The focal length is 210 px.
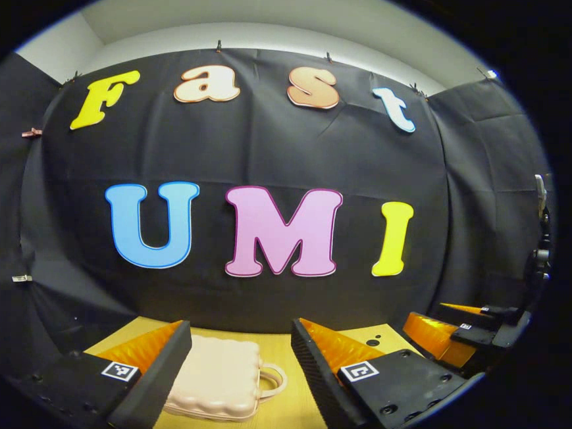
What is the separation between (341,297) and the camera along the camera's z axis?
0.678 m

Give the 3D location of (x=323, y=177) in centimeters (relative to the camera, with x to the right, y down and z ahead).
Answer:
(12.0, -13.2, 65.7)

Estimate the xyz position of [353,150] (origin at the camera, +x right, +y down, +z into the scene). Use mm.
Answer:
(240, -249, 680)

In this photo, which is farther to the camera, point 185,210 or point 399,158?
point 399,158

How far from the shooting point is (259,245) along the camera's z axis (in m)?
0.620

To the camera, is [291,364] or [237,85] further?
[237,85]

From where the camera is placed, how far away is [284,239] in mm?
625

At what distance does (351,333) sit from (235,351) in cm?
51.6

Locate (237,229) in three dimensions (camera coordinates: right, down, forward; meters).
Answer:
(-0.142, 0.051, 0.611)

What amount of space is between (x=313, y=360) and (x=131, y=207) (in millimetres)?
705

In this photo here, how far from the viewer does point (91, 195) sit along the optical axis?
528mm

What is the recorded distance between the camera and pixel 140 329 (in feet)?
1.815

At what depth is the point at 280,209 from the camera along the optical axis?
2.071 feet

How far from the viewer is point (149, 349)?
7.3 cm

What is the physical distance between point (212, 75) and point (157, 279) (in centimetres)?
90.3

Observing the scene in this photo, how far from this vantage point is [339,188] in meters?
0.664

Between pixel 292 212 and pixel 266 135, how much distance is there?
0.289 meters

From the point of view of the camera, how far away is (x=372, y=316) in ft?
2.321

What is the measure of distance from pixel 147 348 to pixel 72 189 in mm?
887

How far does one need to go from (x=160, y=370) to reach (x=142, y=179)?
690 mm
